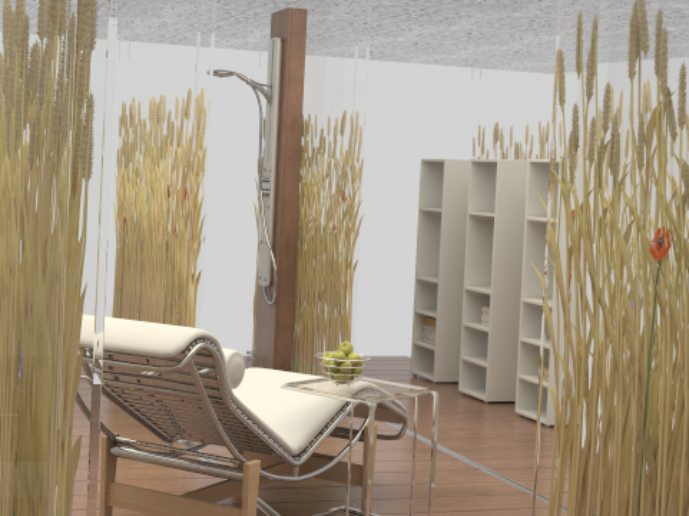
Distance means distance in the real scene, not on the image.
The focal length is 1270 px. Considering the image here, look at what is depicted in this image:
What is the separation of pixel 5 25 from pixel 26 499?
3.79ft

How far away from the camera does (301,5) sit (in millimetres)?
8314

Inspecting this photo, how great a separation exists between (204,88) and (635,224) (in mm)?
3705

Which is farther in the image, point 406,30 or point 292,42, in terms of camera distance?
point 406,30

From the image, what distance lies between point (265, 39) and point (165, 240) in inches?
115

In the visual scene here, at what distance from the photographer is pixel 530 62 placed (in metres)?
8.06

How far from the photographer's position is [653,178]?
2.69 metres

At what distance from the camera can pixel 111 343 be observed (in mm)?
4063

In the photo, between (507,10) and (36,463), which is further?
(507,10)

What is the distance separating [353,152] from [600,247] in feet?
15.4

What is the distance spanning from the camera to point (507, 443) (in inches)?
261

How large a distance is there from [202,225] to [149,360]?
1.75 m

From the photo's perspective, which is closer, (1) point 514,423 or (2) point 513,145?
(1) point 514,423

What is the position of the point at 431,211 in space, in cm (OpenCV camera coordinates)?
(59, -32, 872)

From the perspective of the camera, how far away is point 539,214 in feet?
24.3

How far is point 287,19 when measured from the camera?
8152mm

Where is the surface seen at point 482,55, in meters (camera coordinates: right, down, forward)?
(0.93, -1.37, 8.65)

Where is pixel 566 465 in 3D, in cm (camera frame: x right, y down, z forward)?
(50, 47, 298)

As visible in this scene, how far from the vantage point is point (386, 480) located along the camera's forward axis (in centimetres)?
565

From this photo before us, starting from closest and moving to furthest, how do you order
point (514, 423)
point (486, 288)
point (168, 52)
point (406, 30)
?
point (168, 52)
point (514, 423)
point (486, 288)
point (406, 30)

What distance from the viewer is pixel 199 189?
20.2ft

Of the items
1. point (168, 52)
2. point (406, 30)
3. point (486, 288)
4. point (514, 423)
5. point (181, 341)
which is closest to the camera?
point (181, 341)

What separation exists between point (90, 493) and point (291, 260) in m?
6.09
